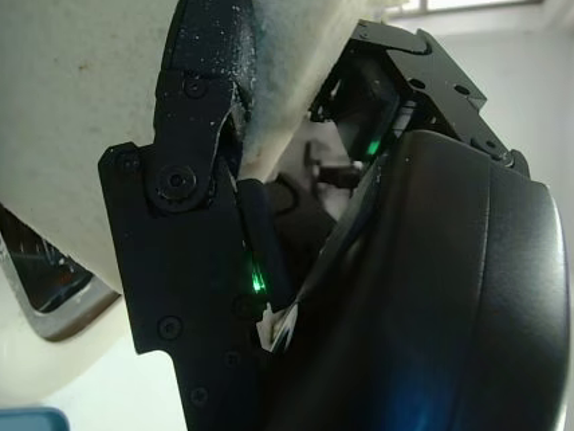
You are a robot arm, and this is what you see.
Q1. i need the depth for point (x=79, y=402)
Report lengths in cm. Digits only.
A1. 35.4

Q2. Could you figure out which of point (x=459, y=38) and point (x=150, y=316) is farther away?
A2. point (x=459, y=38)

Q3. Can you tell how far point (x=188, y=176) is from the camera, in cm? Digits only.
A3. 7.6

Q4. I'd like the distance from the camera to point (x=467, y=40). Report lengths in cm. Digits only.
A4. 396.8

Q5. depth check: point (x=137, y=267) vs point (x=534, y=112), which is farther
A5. point (x=534, y=112)

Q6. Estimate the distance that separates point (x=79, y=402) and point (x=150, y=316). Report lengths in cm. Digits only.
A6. 35.6

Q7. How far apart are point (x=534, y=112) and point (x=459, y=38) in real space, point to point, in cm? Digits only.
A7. 101.5

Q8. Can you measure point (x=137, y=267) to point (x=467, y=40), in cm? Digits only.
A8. 460.9

